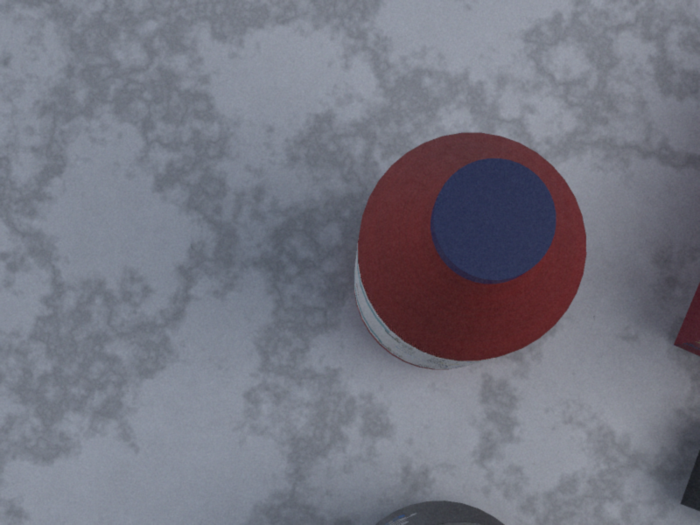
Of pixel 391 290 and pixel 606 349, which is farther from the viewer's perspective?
pixel 606 349

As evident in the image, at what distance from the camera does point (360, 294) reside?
0.492 metres

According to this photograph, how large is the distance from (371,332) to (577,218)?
0.464 feet

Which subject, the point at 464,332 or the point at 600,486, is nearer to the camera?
the point at 464,332

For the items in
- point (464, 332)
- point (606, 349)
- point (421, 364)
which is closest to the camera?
point (464, 332)

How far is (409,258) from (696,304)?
0.195 m

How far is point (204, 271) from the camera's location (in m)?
0.576

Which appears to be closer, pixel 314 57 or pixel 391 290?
pixel 391 290

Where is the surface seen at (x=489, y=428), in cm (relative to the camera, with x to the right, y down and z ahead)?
(5.2, 6.2, 57.2)

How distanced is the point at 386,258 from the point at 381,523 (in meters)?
0.162

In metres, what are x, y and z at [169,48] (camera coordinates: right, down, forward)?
(-0.069, -0.082, 0.584)

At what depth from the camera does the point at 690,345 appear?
0.554 metres

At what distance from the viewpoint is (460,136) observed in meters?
0.433

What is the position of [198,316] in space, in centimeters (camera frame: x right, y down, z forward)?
(-5.7, 2.0, 57.5)

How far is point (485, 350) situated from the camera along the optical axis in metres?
0.426

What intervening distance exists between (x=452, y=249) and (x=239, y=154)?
0.735ft

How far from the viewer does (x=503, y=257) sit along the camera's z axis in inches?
14.58

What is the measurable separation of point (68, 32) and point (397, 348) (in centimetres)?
18.7

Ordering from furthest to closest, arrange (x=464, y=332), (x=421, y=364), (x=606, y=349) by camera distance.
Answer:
(x=606, y=349), (x=421, y=364), (x=464, y=332)

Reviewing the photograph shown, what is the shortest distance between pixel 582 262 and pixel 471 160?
0.048 metres

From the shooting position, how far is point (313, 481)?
56.9cm

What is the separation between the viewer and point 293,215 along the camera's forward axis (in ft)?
1.898

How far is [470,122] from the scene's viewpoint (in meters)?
0.582
